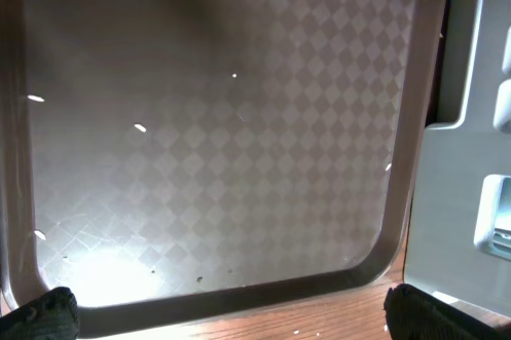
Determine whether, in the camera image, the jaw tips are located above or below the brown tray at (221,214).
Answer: In the camera image, the jaw tips are below the brown tray at (221,214).
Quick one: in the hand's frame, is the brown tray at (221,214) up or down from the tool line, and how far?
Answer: The gripper should go 4.7 centimeters down.
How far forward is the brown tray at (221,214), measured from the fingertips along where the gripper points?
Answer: 12.8 centimeters more.
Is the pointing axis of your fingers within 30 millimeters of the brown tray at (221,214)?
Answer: No.
